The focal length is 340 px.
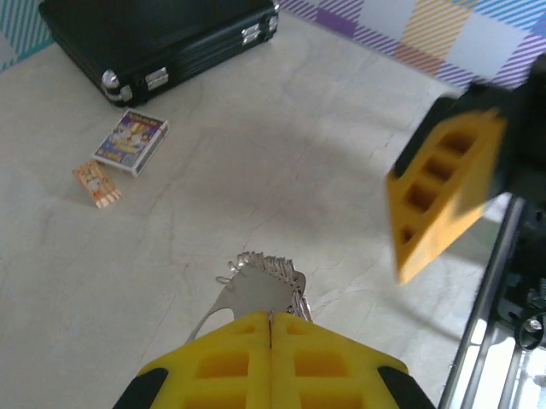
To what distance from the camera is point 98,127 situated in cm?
45.4

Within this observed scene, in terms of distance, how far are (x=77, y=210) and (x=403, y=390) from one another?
415 mm

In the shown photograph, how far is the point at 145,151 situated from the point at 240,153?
120 millimetres

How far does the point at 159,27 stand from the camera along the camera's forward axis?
46.6cm

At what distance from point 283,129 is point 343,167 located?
0.101m

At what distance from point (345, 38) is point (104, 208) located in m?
0.489

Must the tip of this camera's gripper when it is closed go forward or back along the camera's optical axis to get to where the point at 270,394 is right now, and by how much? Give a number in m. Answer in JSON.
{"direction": "back", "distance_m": 0.035}

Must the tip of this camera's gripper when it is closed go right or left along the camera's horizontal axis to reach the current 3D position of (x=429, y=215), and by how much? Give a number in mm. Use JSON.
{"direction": "right", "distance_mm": 56}

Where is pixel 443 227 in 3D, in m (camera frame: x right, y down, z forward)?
(0.065, 0.008, 0.123)

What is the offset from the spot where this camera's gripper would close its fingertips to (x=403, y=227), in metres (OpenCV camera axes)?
(0.048, -0.027, 0.029)

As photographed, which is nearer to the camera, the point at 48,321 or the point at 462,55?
the point at 48,321

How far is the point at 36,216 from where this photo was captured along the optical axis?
382 mm

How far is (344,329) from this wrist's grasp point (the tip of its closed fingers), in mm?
276

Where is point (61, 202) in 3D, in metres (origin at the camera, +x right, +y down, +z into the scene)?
(-0.244, -0.004, 0.394)

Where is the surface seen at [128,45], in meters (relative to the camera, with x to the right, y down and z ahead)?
(-0.186, -0.213, 0.441)

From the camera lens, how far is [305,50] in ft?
1.858

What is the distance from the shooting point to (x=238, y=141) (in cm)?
45.7

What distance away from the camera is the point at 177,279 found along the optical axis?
356 millimetres

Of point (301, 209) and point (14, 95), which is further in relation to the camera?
point (14, 95)

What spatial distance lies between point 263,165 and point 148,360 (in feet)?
0.846

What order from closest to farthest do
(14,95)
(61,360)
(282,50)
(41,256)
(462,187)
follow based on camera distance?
1. (462,187)
2. (61,360)
3. (41,256)
4. (14,95)
5. (282,50)

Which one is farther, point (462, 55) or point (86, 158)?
point (462, 55)

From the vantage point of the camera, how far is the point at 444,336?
1.127 ft

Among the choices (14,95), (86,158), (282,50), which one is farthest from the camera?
(282,50)

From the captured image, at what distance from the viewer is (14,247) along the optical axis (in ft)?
1.189

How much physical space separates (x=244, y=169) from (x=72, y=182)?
21.1cm

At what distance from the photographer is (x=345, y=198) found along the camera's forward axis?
16.62 inches
